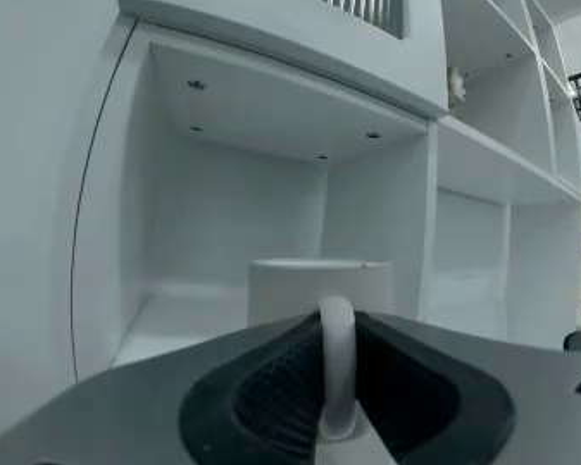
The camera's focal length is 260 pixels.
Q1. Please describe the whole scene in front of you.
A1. A white mug is held by its handle between the dark fingers of my gripper. Behind it is an empty compartment in a white shelving unit, with small dark holes or fittings on its upper panel. More white shelves extend to the right, and a plain pale wall is on the left.

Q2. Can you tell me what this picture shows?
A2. My gripper is holding a white mug by its handle in front of an open white shelf compartment.

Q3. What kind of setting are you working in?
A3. I'm indoors, in front of a white shelving unit with open compartments.

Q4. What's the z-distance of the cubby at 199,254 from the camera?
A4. 38.6 centimetres

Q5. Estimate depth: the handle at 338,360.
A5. 10.3 centimetres

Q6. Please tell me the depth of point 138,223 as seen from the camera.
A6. 24.1 centimetres

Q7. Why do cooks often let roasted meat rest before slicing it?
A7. Resting helps the meat keep more of its juices when it is cut.

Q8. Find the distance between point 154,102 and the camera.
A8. 19.5 centimetres

